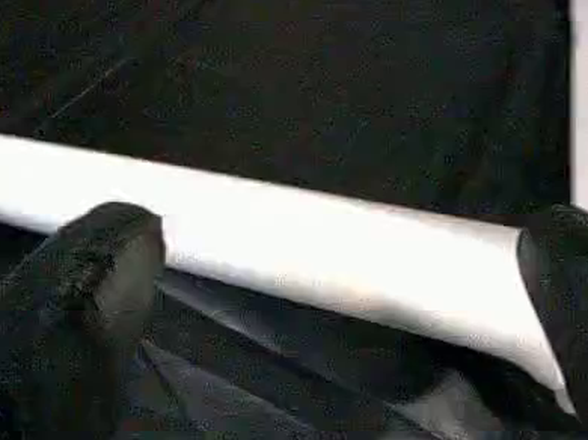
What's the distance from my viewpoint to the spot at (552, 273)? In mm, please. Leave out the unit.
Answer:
93
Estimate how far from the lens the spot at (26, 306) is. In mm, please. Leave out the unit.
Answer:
70
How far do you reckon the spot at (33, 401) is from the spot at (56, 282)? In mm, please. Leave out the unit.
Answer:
15
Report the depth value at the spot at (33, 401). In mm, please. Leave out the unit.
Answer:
64
